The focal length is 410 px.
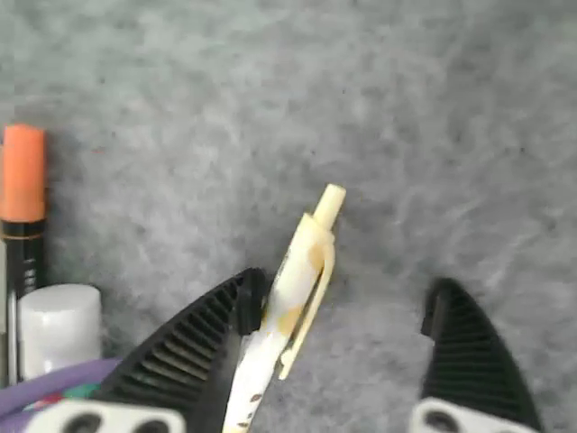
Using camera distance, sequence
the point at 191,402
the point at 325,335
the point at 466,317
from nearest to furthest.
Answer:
the point at 191,402 → the point at 466,317 → the point at 325,335

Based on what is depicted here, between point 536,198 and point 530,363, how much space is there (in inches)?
1.97

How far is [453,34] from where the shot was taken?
0.105m

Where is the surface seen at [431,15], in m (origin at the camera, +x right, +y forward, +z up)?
(0.034, 0.104, 0.051)

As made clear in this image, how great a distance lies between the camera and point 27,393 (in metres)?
0.099

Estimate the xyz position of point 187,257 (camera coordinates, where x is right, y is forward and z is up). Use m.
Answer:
(-0.032, 0.120, -0.012)

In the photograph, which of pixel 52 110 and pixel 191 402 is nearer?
pixel 191 402

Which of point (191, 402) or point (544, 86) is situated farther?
point (544, 86)

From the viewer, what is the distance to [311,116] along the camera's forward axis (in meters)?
0.110

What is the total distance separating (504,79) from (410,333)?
2.93 inches

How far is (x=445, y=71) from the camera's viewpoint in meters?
0.106

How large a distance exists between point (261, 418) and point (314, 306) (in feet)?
0.143

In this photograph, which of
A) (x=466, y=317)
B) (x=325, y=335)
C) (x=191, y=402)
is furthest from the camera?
(x=325, y=335)

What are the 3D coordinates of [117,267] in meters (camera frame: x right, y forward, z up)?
(-0.054, 0.122, -0.015)

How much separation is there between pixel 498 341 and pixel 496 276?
2.7 centimetres

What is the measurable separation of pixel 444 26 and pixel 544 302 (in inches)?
3.21

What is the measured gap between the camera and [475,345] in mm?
94

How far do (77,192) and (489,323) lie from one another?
11.7 centimetres

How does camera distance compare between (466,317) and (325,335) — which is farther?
(325,335)

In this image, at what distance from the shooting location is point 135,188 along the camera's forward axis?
117 millimetres

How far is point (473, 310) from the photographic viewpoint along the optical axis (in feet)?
0.340

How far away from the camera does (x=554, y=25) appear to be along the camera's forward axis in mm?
103

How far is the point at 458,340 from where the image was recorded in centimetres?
9.6
